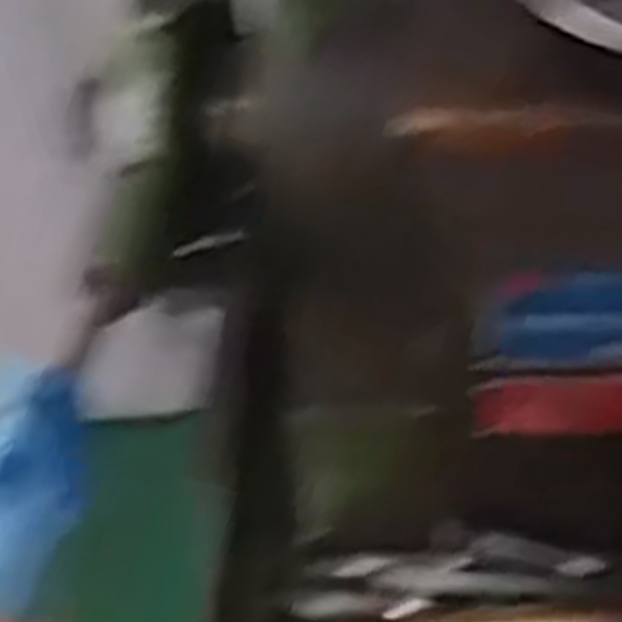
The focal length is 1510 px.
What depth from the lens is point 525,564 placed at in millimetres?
700

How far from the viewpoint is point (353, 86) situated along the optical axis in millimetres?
580

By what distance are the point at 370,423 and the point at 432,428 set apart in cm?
2.7

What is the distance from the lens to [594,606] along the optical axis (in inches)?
26.83

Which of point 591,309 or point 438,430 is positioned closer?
point 591,309

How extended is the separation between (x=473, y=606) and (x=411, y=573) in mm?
33

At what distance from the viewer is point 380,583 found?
27.83 inches

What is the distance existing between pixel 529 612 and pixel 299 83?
0.265 metres

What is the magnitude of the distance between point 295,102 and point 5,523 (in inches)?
8.01

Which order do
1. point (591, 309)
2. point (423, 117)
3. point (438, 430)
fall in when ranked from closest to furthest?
point (423, 117), point (591, 309), point (438, 430)

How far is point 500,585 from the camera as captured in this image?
69.6cm

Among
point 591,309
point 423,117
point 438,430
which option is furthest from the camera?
point 438,430

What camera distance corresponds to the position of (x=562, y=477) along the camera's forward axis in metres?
0.673

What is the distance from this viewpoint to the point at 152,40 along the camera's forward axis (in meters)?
0.564

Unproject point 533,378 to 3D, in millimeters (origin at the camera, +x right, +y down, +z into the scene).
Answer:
(92, 28, 617)

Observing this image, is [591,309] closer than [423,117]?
No

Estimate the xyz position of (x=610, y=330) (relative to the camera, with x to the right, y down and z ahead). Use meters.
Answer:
(0.119, 0.008, 0.595)

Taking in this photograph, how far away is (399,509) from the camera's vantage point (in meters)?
0.707

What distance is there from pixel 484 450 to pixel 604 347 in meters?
0.084

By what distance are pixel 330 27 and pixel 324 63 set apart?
0.55 inches

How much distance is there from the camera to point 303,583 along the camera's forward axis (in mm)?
720

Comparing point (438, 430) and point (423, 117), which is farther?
point (438, 430)

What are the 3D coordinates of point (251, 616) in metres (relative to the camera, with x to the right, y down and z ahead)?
(-0.027, 0.140, 0.694)
